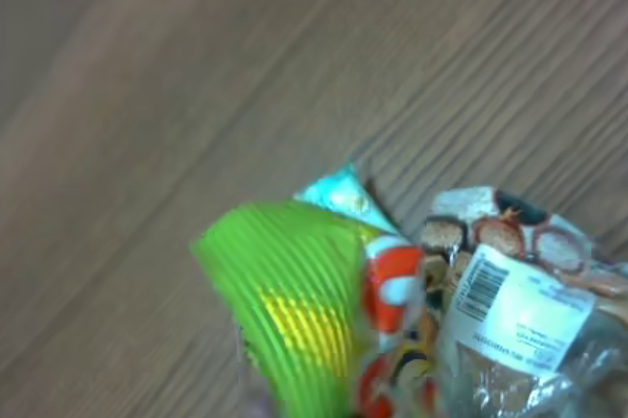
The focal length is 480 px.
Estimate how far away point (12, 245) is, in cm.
37.0
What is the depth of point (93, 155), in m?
0.355
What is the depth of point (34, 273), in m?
0.360
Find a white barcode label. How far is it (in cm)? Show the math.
Location: (509, 302)
Endpoints: (494, 360), (538, 270)
Size in pixels = sqrt((538 - 494)^2 + (360 - 270)^2) = 100 px
Actual size: about 3.8 cm
Distance = focal length * actual size / size in pixels = 480 * 3.8 / 100 = 18.2 cm
